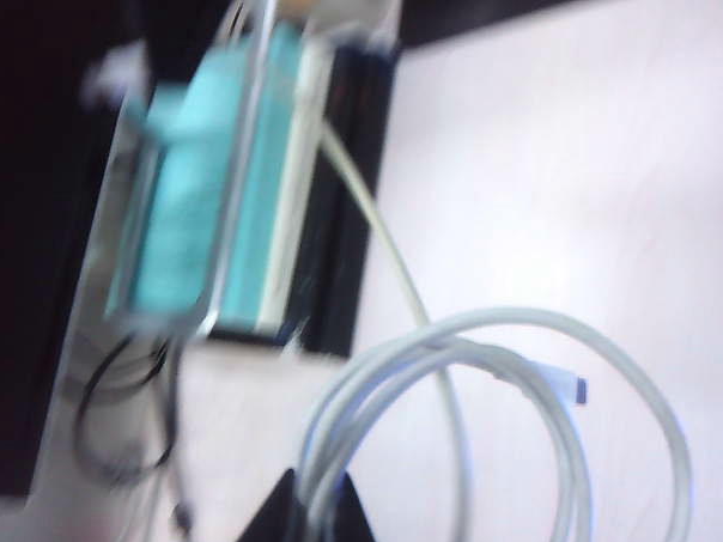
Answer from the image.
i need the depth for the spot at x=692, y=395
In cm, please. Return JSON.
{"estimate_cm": 29.6}
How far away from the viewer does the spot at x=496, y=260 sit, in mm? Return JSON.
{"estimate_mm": 389}
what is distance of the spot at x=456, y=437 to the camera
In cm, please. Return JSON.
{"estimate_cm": 37.5}
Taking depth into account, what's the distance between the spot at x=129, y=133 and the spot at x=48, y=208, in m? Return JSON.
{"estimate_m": 0.164}
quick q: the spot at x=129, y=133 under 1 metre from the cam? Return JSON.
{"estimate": true}
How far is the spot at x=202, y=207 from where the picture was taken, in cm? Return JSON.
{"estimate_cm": 45.7}
